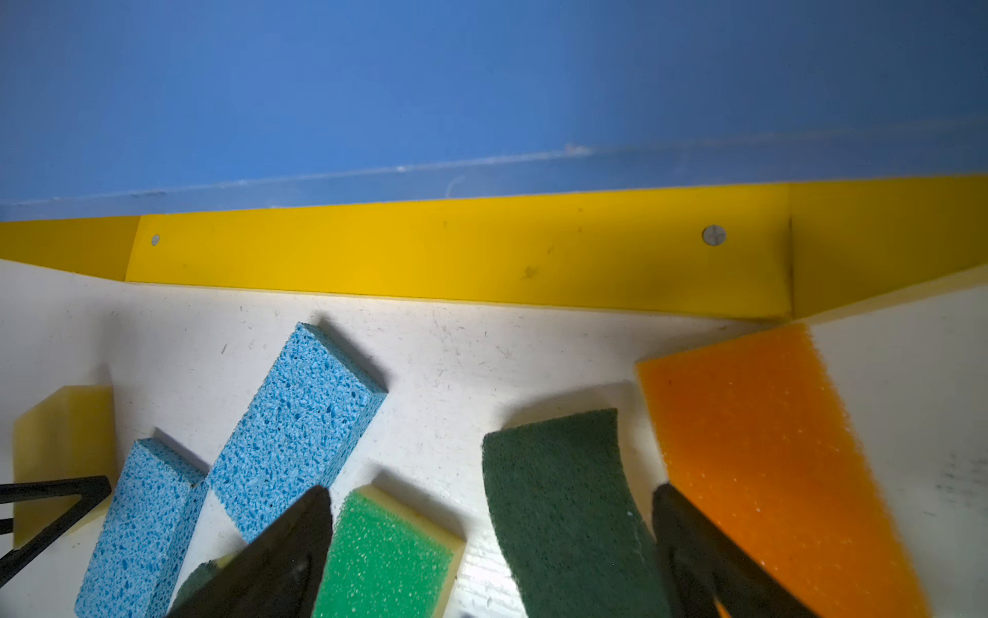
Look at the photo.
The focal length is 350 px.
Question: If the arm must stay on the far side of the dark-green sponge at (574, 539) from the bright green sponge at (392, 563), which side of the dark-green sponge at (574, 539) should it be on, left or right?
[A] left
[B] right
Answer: B

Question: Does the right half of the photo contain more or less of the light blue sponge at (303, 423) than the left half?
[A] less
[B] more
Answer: A

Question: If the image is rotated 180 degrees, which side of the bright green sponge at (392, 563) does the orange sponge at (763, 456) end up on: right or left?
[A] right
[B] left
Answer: B

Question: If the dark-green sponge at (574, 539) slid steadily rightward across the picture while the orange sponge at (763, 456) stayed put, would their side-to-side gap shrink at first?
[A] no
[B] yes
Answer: B

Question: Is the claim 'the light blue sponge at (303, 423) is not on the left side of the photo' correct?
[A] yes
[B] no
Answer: B

